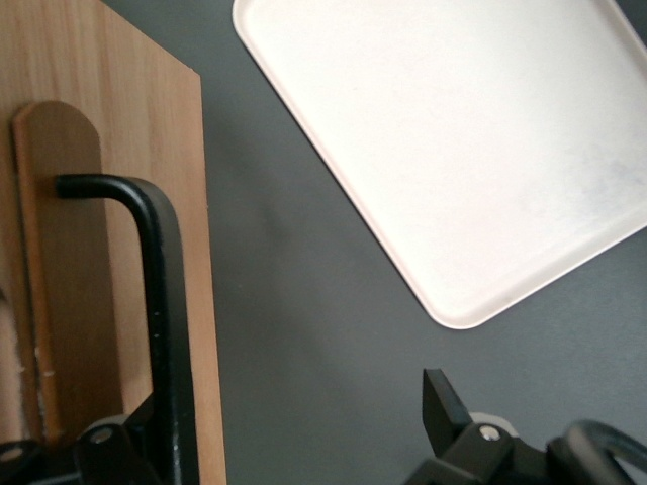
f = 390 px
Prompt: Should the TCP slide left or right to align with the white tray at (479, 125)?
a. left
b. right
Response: b

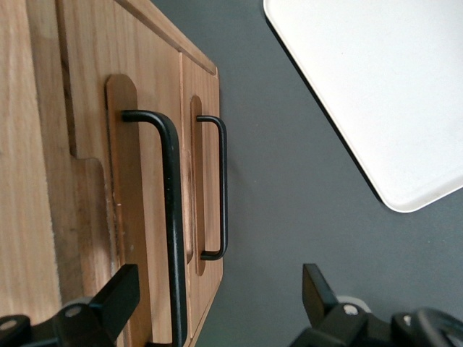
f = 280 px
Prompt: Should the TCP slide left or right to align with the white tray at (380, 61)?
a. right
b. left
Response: a

